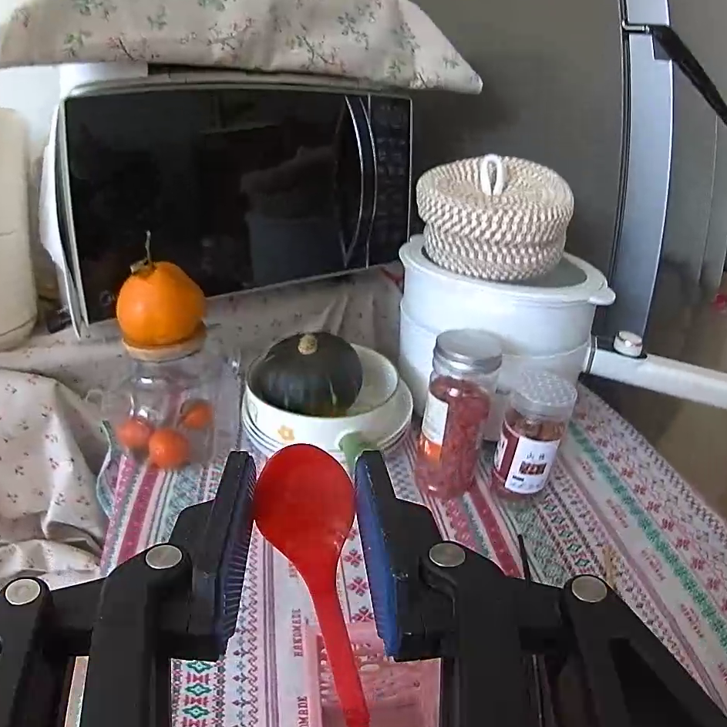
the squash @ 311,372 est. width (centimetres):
10.1
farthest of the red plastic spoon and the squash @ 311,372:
squash
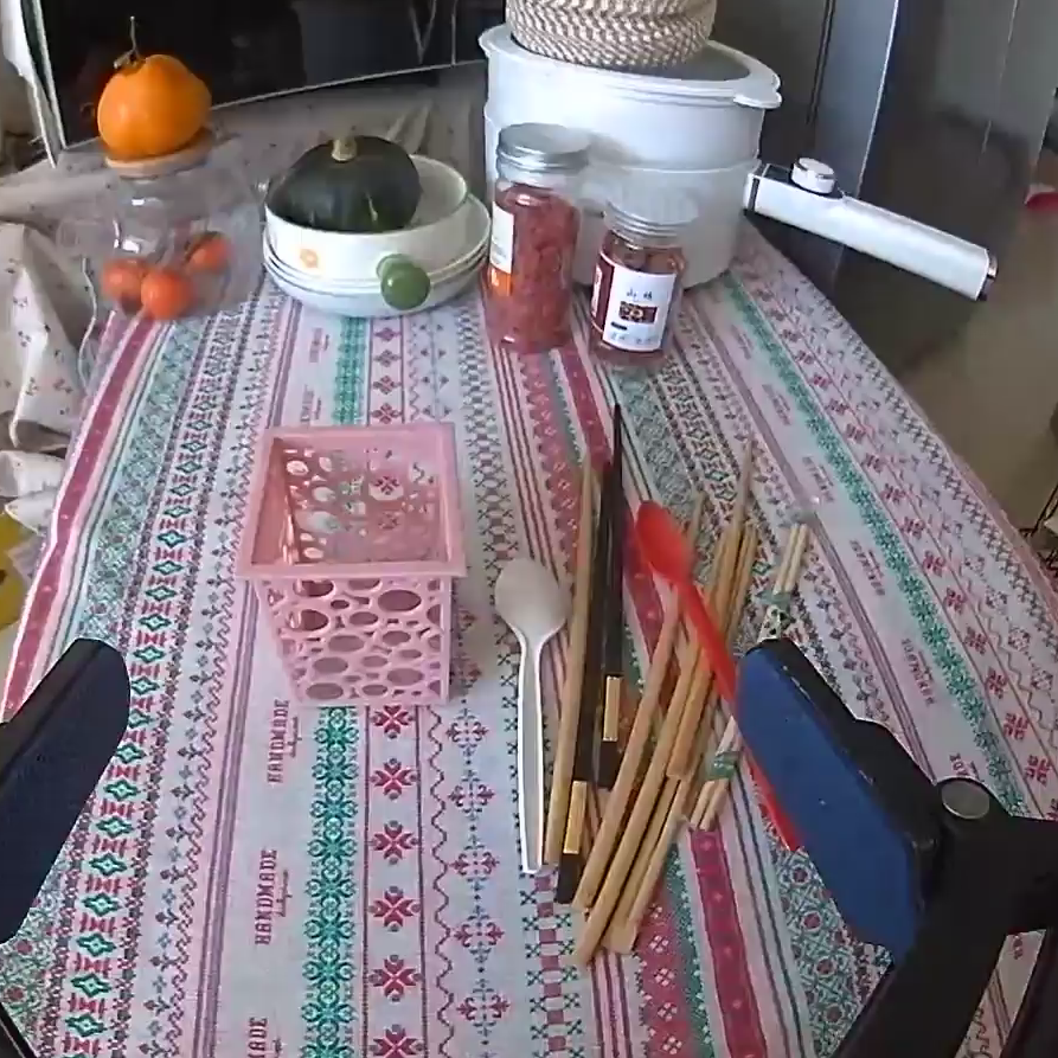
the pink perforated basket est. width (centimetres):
7.5
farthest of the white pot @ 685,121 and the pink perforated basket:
white pot
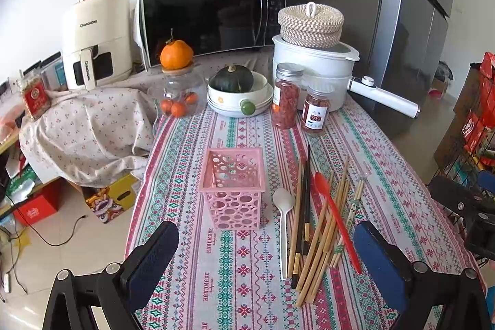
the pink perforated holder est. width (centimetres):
7.6
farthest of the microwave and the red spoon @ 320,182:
microwave
